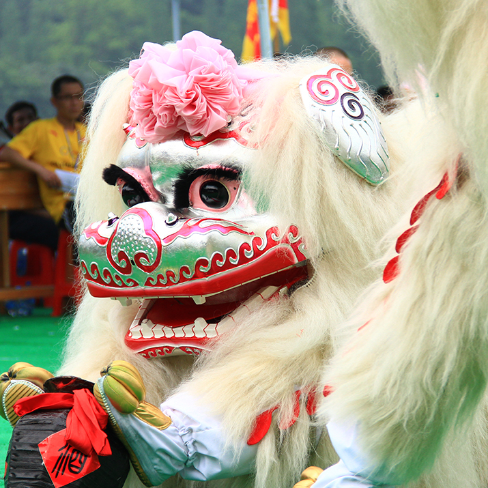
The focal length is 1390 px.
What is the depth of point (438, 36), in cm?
222.2
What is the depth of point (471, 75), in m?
2.17
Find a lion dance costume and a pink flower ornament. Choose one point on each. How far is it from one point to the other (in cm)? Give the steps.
Lion dance costume: pixel (277, 299), depth: about 285.5 cm
Pink flower ornament: pixel (184, 88), depth: about 280.1 cm
Gap across the image: about 46.7 cm
Depth gap = 285.5 - 280.1 = 5.4 cm
Distance = sqrt(gap across the image^2 + depth gap^2) = sqrt(46.7^2 + 5.4^2) = 47.0 cm
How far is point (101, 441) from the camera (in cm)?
259.1
